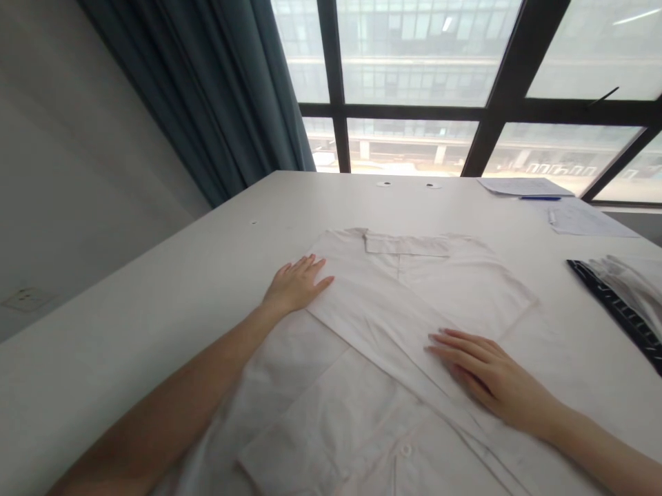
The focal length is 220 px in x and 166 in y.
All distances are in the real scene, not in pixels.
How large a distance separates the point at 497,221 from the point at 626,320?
39.3 centimetres

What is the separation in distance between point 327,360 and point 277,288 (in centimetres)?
16.3

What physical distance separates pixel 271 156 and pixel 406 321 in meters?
1.266

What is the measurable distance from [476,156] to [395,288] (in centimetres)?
126.6

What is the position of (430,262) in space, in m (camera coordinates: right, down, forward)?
(0.212, 0.042, 0.426)

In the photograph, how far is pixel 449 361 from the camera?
25.0 centimetres

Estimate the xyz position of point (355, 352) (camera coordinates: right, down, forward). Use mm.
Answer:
(36, 197, 305)

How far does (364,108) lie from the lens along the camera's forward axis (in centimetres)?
112.2

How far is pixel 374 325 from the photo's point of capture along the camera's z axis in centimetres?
33.3

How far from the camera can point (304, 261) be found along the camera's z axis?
46.6 cm

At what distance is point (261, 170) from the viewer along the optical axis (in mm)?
1311

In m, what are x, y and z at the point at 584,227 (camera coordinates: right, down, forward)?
(0.713, -0.080, 0.467)

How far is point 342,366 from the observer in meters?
0.294

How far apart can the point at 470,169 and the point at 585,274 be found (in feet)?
3.649

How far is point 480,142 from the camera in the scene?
100.8cm

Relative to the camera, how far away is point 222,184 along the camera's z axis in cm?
137.9

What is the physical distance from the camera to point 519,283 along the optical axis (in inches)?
13.61
